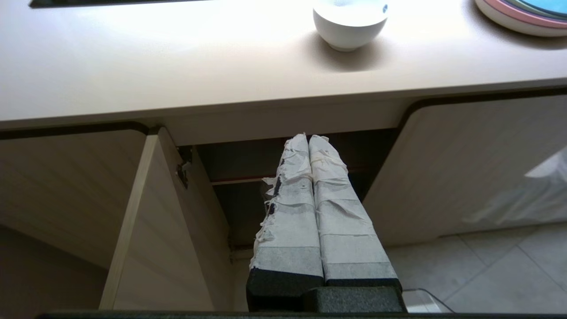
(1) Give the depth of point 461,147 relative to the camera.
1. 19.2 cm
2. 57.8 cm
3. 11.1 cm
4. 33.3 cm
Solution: 2
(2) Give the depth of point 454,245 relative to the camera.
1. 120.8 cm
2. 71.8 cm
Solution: 1
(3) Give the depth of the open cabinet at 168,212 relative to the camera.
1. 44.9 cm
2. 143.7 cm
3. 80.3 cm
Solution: 1
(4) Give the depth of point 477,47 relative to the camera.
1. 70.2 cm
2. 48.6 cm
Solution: 2
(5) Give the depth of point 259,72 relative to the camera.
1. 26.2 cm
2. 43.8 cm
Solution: 2
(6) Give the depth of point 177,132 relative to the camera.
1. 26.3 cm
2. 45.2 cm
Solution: 2
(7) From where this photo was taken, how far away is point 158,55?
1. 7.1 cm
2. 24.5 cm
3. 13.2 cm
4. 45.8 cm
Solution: 4
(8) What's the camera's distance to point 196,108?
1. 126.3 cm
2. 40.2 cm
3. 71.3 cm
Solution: 2
